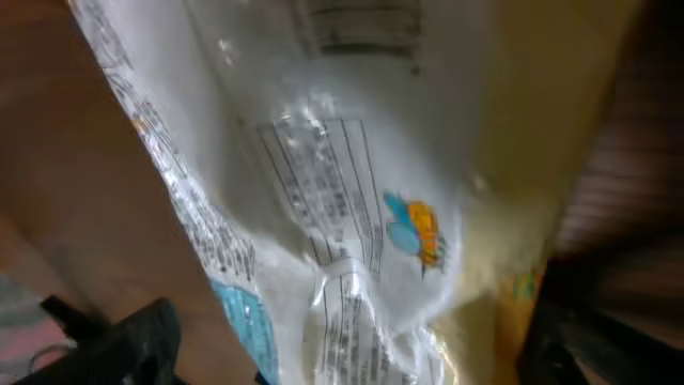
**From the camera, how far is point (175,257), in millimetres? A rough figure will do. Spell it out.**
two hundred three millimetres

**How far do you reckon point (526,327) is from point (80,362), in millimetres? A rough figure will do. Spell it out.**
one hundred three millimetres

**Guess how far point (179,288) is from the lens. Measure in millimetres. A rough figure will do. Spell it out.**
two hundred twenty-six millimetres

